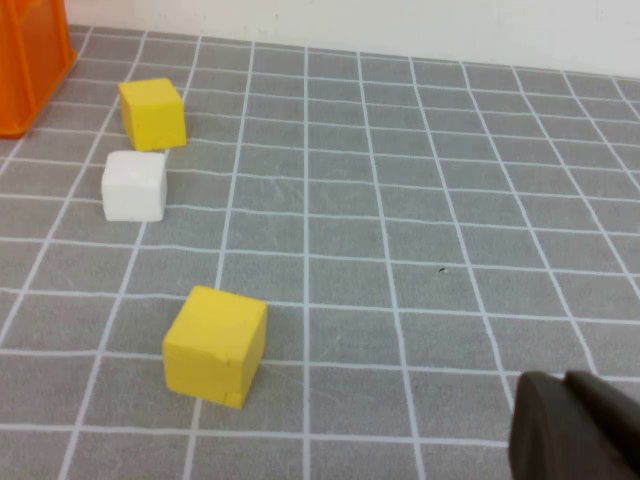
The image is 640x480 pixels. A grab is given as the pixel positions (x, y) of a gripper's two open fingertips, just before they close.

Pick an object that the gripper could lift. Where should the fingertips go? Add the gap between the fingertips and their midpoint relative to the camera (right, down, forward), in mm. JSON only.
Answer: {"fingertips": [[90, 193], [184, 197]], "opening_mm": 55, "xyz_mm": [-108, -35, 365]}

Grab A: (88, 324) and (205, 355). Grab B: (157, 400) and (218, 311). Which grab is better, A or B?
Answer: B

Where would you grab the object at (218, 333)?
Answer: [[158, 344], [279, 377]]

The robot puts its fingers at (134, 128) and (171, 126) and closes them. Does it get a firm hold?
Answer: No

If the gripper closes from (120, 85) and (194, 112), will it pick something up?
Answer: No

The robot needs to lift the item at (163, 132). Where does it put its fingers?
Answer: [[110, 132], [192, 121]]

